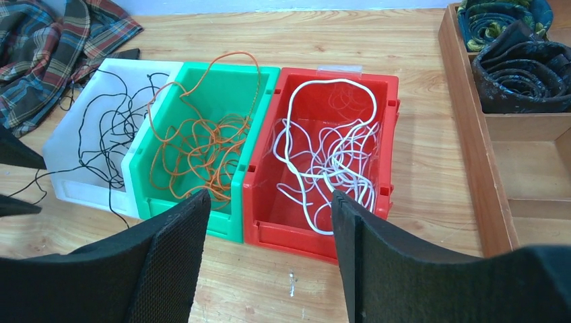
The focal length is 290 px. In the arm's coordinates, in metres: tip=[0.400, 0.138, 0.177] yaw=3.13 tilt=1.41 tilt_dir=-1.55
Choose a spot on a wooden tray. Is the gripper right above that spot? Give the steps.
Wooden tray: pixel (516, 145)
Where the gripper would land: (301, 256)
Offset right in the picture ≈ 0.230 m
Offset up in the picture ≈ 0.112 m
Picture right, in the arm's axes = (cos(yaw), sin(yaw)) = (cos(3.13), sin(3.13)) = (-1.000, 0.012)
Picture up, in the arm's axes = (-sin(yaw), cos(yaw)) = (-0.012, -1.000)
Move = offset right × picture right + offset up × picture up = 0.230 × (-1.000, 0.012) + 0.112 × (-0.012, -1.000) = (-0.231, -0.109) m
Target = tip + move = (0.400, 0.138) + (-0.231, -0.109) = (0.169, 0.029) m
Distance to move = √((-0.231)² + (-0.109)²) = 0.255 m
Lined up (within 0.02 m)? 0.255 ≥ 0.02, so no
